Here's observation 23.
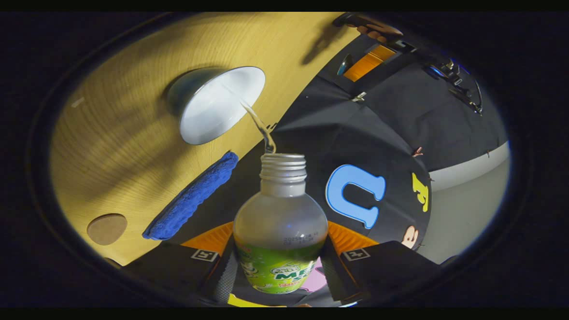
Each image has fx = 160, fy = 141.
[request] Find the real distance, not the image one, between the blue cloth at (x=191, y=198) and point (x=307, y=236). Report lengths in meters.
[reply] About 0.270 metres, straight-line.
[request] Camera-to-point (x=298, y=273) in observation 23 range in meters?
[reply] 0.082 metres from the camera.
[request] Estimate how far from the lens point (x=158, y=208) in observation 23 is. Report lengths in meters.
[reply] Maybe 0.188 metres.
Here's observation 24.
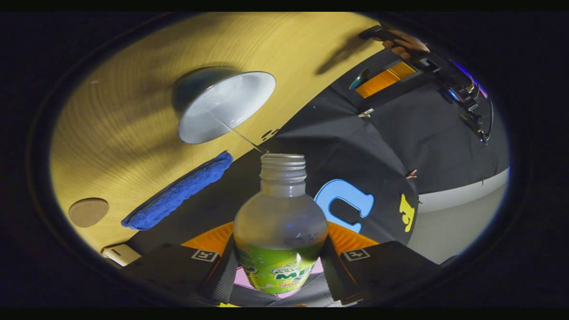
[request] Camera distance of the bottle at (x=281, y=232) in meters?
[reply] 0.077 metres from the camera.
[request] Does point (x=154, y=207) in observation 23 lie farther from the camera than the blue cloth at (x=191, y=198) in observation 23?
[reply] No.
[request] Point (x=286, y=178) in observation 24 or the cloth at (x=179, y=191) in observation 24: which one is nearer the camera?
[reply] It's point (x=286, y=178) in observation 24.
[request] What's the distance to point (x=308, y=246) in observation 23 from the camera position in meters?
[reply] About 0.081 metres.
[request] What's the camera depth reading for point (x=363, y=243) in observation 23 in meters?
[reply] About 0.079 metres from the camera.
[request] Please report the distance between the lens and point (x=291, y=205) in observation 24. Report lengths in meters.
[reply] Roughly 0.088 metres from the viewpoint.
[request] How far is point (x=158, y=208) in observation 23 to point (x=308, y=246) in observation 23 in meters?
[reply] They're about 0.256 metres apart.
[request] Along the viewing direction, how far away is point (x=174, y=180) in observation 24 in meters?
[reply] Roughly 0.246 metres from the viewpoint.
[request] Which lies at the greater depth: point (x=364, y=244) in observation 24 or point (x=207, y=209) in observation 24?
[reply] Probably point (x=207, y=209) in observation 24.
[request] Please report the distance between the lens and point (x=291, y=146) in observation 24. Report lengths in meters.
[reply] The depth is 0.642 metres.
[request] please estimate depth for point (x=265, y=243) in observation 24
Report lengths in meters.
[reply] Somewhere near 0.076 metres.
